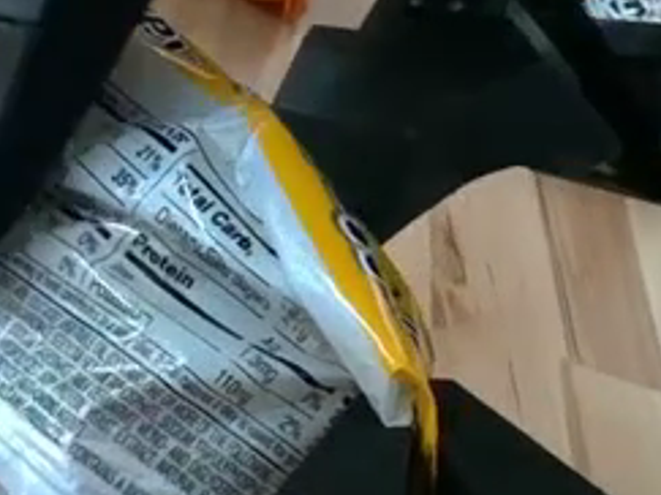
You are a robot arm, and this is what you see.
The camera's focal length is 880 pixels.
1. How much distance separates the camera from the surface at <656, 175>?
16 cm
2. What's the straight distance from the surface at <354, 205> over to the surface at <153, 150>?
4 cm
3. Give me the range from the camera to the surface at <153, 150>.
11 cm
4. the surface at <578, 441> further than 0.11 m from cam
yes
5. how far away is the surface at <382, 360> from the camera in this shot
10 cm
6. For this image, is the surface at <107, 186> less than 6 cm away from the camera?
no
